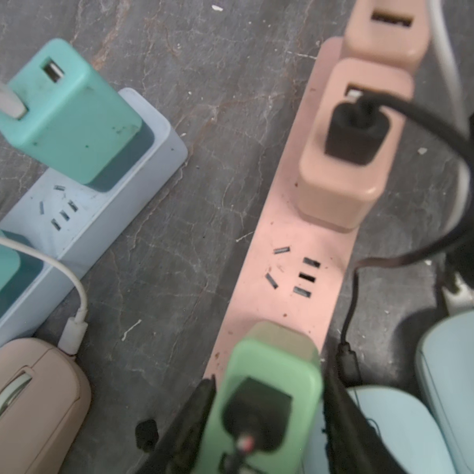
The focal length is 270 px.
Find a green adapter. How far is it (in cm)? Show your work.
Position in the image: (79, 130)
Opposite edges: (36, 159), (108, 85)
Span in pixels = sqrt((108 - 36)^2 + (159 - 85)^2) = 103 px
True span ≈ 3.9 cm
Distance from the camera = focal length * true span / span in pixels = 270 * 3.9 / 103 = 10.2 cm
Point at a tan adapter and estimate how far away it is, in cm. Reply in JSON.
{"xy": [388, 25], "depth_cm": 8.3}
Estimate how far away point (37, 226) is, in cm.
14.2
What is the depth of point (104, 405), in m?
0.149
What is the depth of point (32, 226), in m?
0.143
